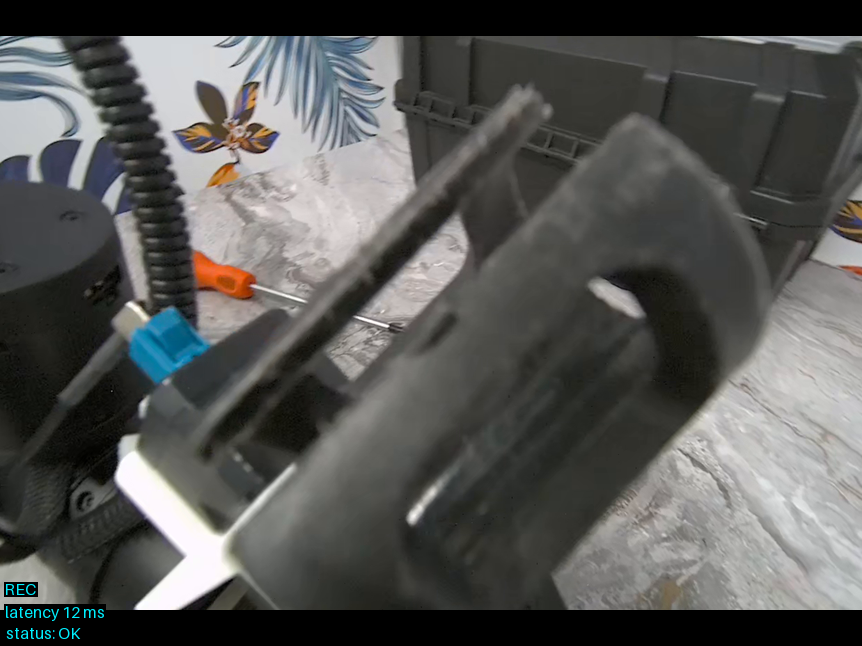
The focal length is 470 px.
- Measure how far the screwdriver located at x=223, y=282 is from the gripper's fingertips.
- That's about 0.388 metres.
